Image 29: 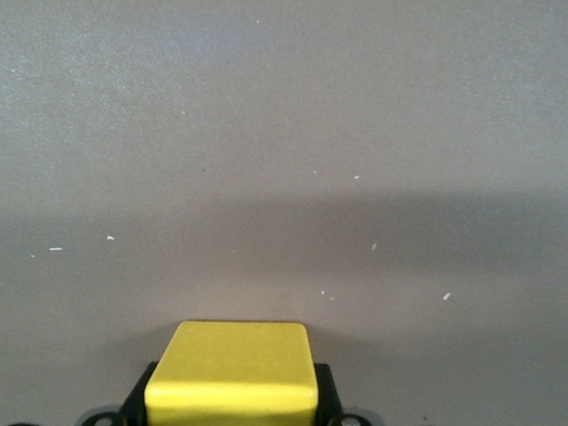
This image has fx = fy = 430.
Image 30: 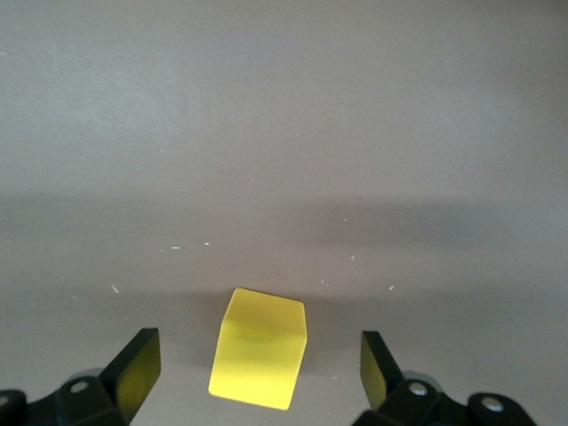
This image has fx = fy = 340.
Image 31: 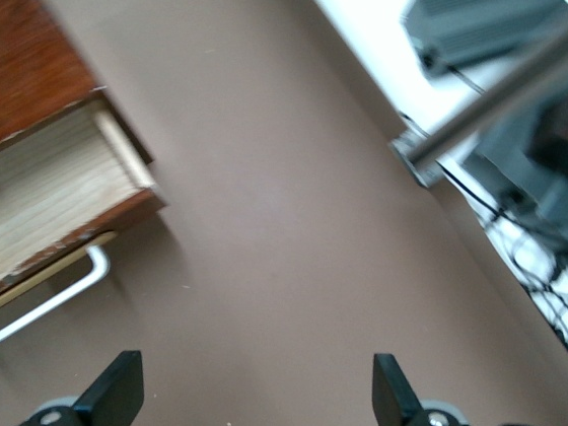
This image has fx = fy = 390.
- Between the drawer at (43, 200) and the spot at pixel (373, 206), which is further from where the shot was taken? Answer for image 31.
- The spot at pixel (373, 206).
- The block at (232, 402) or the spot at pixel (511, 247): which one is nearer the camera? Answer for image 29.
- The block at (232, 402).
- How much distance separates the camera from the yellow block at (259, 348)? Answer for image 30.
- 7.7 inches.
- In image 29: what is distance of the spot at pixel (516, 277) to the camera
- 6.6 inches.
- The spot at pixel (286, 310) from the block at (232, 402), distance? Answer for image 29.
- 2.1 inches.
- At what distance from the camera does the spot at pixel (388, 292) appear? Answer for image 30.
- 9.4 inches.
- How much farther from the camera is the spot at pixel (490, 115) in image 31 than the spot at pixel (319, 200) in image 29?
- 9.6 inches.
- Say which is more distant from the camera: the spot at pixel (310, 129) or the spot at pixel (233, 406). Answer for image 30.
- The spot at pixel (233, 406).
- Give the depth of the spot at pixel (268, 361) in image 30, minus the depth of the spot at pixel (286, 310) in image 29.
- 1.2 inches.
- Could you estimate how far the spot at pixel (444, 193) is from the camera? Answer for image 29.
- 6.3 inches.
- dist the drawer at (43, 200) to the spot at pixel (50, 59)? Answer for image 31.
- 5.8 inches.
